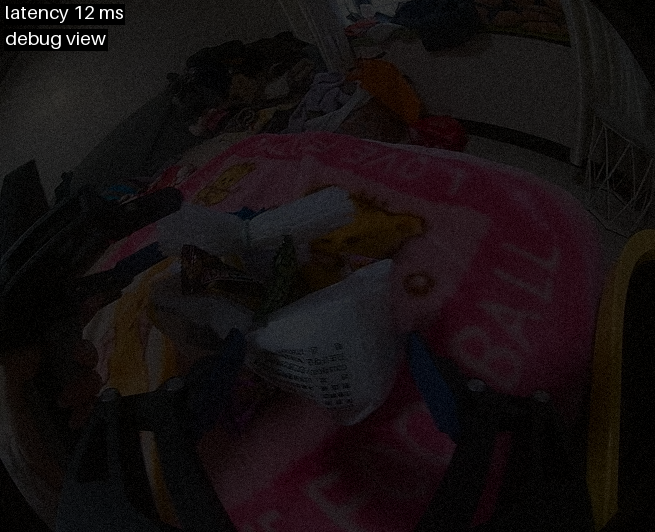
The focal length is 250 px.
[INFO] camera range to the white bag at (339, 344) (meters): 0.093
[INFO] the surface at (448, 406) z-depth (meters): 0.068
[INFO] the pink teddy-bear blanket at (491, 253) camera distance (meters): 0.162
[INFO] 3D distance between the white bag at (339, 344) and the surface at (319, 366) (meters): 0.013
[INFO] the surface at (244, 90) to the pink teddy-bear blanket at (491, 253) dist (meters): 1.612
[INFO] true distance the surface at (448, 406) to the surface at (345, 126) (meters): 1.328
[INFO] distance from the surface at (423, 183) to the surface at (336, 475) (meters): 0.259
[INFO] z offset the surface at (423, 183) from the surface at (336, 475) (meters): 0.131
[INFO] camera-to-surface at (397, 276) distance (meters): 0.111
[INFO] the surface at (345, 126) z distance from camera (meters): 1.143
